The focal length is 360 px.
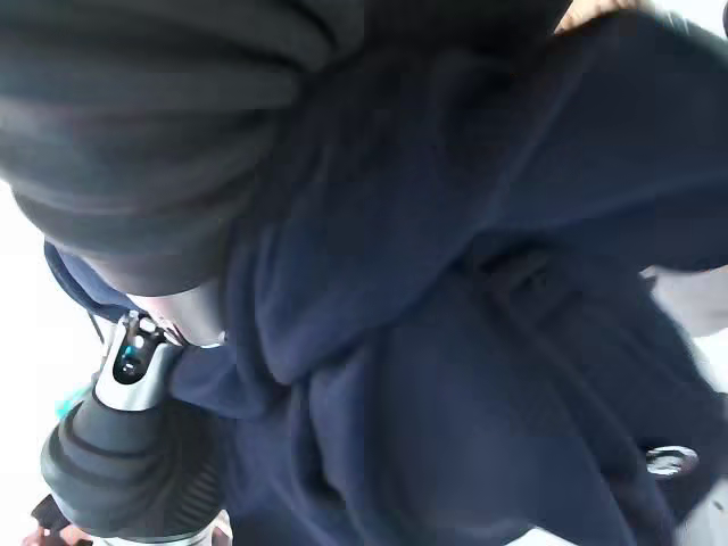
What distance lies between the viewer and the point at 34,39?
9.3cm

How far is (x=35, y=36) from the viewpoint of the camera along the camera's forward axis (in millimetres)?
93

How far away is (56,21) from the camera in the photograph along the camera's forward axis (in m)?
0.091

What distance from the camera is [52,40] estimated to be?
94mm
